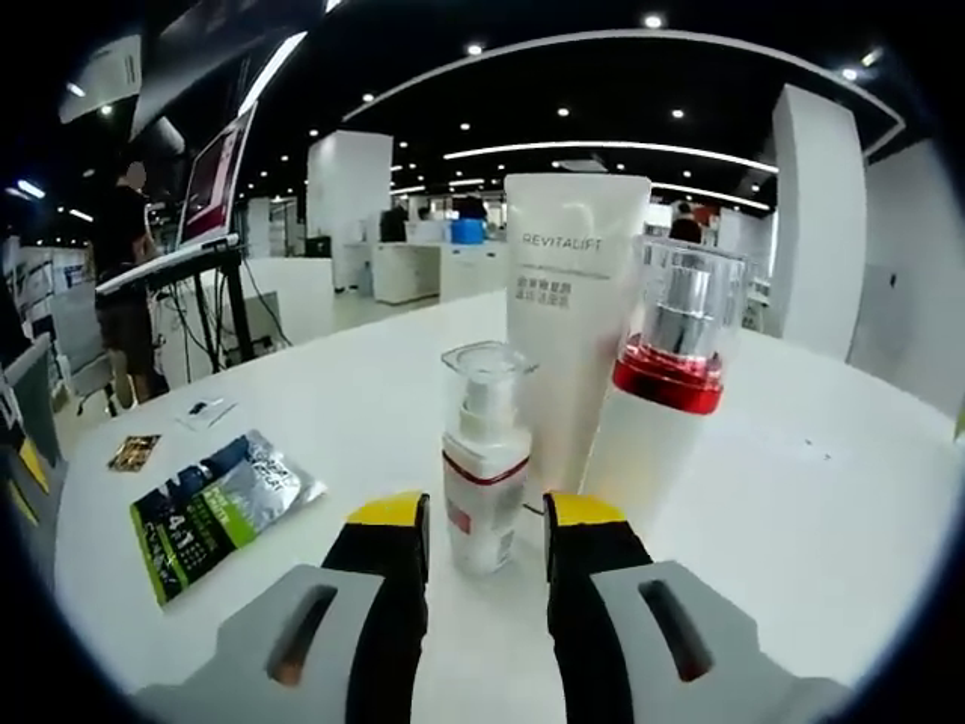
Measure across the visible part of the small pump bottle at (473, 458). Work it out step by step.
True size ≈ 3.2 cm
Edge pixels: (442, 458), (529, 458)
Size in the image = 529 - 442 = 87 px
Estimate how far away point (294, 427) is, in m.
0.249
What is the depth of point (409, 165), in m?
4.778
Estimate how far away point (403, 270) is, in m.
3.563
